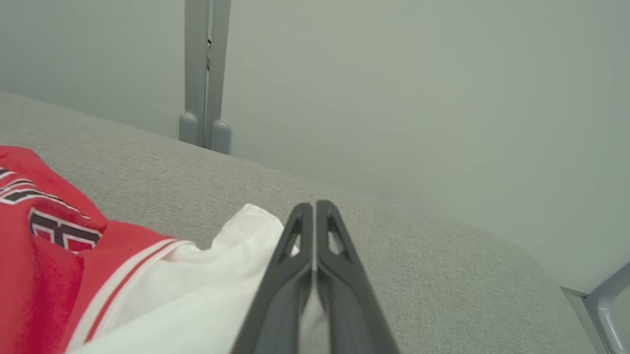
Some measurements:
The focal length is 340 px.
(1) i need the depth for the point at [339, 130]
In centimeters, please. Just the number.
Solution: 66.9
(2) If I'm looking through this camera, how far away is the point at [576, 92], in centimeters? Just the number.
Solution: 57.7
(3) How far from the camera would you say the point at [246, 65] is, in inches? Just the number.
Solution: 24.6
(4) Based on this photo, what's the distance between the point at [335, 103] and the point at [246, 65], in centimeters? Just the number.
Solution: 17.9
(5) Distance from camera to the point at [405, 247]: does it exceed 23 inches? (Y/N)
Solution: N
